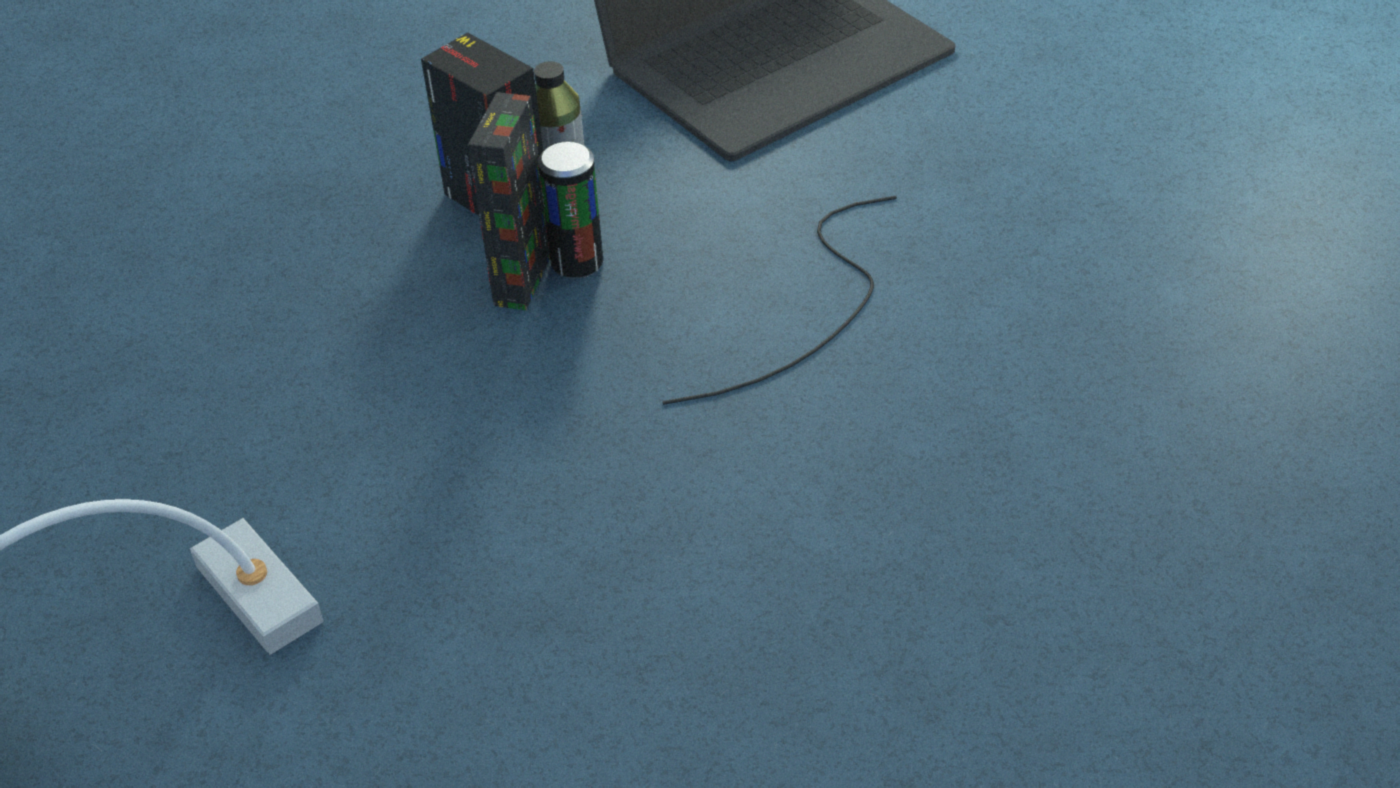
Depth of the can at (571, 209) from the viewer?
1.64 metres
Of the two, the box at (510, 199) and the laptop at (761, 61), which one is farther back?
the laptop
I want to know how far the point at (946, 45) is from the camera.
1.96 metres
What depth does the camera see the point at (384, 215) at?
1.79 metres
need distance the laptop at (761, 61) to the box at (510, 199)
0.48 metres
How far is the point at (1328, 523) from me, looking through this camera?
1.45 metres
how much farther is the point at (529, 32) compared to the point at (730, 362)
0.41 metres
